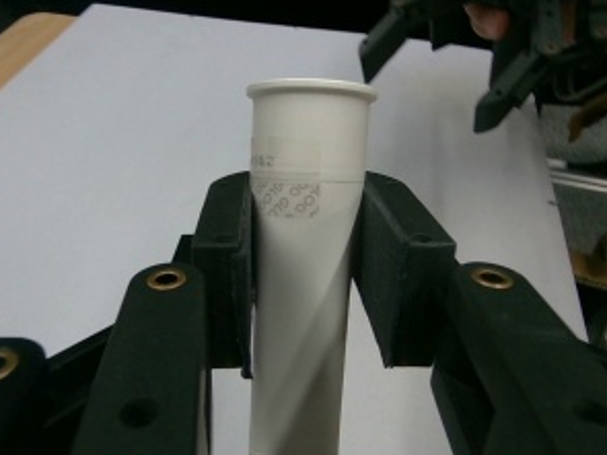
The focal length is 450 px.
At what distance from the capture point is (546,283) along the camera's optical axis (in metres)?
0.301

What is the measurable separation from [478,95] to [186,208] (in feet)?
0.953

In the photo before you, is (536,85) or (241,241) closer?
(241,241)

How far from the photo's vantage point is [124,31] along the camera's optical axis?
1.598ft

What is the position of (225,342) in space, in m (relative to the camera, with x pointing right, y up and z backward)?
(-0.014, -0.021, -0.081)

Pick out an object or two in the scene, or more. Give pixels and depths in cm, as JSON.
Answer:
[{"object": "tube", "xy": [305, 270], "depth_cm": 9.0}]

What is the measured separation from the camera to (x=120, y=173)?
347 millimetres

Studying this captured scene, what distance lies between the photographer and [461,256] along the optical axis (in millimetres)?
311

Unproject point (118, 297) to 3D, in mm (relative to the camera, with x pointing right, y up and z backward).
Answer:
(-118, -45, -277)

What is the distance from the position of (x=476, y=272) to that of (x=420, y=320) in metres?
0.013

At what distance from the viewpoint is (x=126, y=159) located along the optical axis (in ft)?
1.173

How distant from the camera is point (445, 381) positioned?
79 mm

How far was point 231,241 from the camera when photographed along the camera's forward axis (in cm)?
7.6

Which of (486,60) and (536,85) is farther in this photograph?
(486,60)

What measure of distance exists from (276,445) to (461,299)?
58mm

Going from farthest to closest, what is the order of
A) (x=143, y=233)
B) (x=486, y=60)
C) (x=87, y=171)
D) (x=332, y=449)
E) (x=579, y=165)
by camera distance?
(x=579, y=165), (x=486, y=60), (x=87, y=171), (x=143, y=233), (x=332, y=449)

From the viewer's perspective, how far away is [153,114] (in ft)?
1.299

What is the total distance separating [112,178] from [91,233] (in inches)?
2.20
